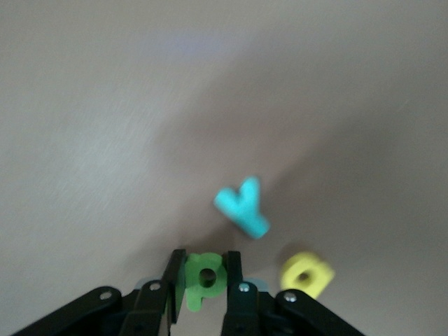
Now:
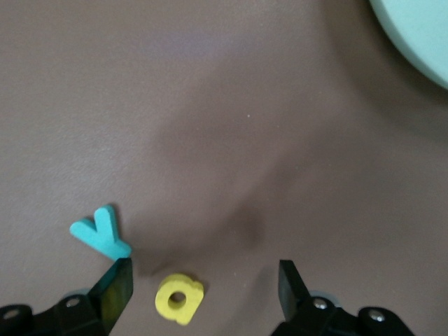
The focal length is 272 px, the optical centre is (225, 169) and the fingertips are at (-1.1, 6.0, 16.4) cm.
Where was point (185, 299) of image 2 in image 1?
[313, 277]
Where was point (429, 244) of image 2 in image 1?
out of view
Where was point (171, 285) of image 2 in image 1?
[300, 263]
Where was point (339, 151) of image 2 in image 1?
out of view
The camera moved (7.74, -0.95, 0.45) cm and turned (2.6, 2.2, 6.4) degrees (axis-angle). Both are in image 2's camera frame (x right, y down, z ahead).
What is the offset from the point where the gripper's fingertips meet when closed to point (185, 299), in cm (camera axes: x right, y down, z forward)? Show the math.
Same point in image 1: (313, 277)
Lens distortion: small
Corrected for the turn = (313, 277) rotated by (-2.6, -2.2, -6.4) degrees = (315, 280)
Parallax in x = 315 − 185 = 130 px
Pixels from centre = 315 − 225 = 90 px
Depth = (focal length × move right − pixels from centre × move ahead) / parallax = (272 × 7.74 − 90 × 0.45) / 130 = (2105.28 − 40.5) / 130 = 2064.78 / 130 = 15.9 cm
Right of the camera = (x − centre x) × depth / focal length = (185 − 225) × 15.9 / 272 = -2.3 cm
Down from the camera = (y − centre y) × depth / focal length = (299 − 169) × 15.9 / 272 = 7.6 cm
From the fingertips = (right, down, depth) − fingertips = (-2.3, 7.6, 15.9) − (-1.1, 6.0, 16.4) = (-1.2, 1.6, -0.5) cm
If I closed now, would that point be between the fingertips? maybe
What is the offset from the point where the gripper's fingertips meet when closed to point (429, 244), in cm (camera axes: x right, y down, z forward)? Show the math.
Same point in image 1: out of view, so can't triangulate
Depth by eye ≈ 17.1 cm
Right of the camera ≈ 13.0 cm
Down from the camera ≈ 4.8 cm
From the fingertips = (right, down, depth) − fingertips = (13.0, 4.8, 17.1) − (-1.1, 6.0, 16.4) = (14.1, -1.2, 0.7) cm
If I closed now, would that point be between the fingertips? no
